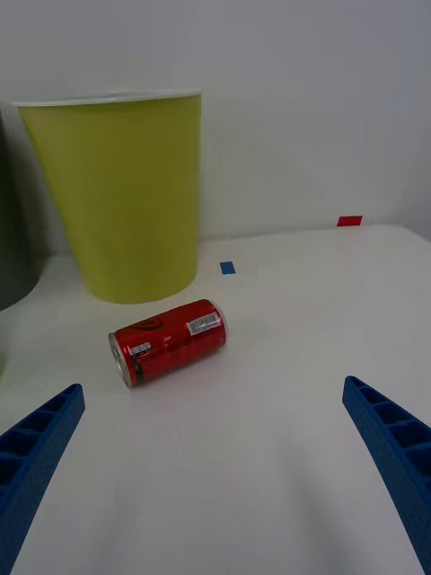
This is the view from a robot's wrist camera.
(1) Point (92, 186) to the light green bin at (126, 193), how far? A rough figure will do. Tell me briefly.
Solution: Approximately 3 cm.
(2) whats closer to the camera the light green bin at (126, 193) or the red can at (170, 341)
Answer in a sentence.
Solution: It looks like the red can is nearer.
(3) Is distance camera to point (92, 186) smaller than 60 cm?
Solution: yep
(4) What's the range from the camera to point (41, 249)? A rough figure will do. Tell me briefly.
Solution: Roughly 56 cm from the viewpoint.
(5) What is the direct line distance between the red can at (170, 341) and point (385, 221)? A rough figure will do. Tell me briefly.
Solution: ~51 cm
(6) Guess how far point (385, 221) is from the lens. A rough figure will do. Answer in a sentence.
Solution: That's 64 cm.
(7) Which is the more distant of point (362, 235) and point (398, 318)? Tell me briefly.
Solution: Point (362, 235), by depth.
